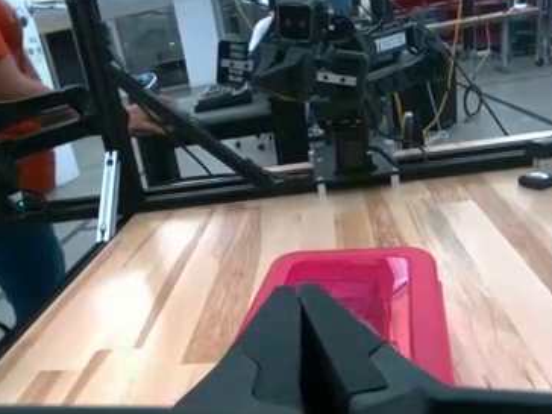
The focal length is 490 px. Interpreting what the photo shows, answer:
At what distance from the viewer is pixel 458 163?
2.283 feet

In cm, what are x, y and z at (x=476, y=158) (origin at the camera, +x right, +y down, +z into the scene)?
(27.4, -6.6, 70.2)

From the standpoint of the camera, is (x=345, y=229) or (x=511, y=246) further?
(x=345, y=229)

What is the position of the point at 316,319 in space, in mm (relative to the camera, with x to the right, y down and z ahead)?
(7, 20, 87)

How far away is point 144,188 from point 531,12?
14.171 feet

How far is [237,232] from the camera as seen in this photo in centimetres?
59.6

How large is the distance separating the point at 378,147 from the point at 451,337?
394 millimetres

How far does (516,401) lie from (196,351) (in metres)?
0.372

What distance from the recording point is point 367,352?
0.073m

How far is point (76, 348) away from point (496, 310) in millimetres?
345

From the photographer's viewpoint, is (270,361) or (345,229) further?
(345,229)

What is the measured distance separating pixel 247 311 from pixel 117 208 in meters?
0.391

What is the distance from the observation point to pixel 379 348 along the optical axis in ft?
0.246

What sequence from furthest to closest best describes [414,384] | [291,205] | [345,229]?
[291,205], [345,229], [414,384]

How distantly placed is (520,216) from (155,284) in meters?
0.393

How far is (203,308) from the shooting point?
17.44 inches

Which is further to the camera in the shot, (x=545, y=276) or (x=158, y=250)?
(x=158, y=250)

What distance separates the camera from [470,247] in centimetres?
49.3

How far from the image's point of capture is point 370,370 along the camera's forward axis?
0.067 metres

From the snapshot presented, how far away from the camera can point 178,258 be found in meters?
0.552

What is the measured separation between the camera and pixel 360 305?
1.299ft

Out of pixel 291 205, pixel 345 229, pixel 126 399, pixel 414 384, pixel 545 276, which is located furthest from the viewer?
pixel 291 205

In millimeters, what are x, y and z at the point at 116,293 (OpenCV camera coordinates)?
(-164, 89, 490)
